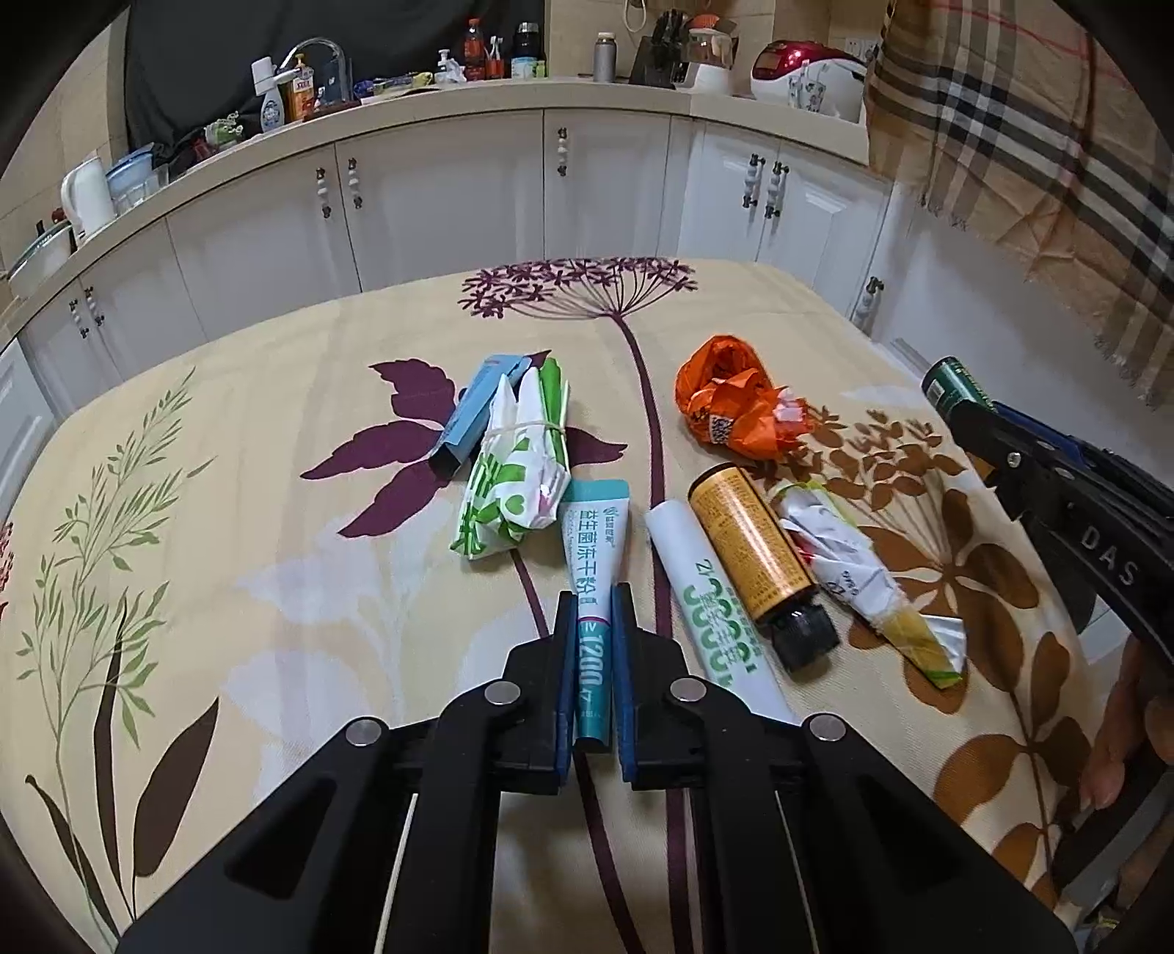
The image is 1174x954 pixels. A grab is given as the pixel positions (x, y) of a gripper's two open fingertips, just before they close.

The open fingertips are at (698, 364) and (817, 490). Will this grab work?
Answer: Yes

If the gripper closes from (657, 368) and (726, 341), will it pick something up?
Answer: No

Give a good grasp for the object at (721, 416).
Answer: [[635, 409], [822, 426]]

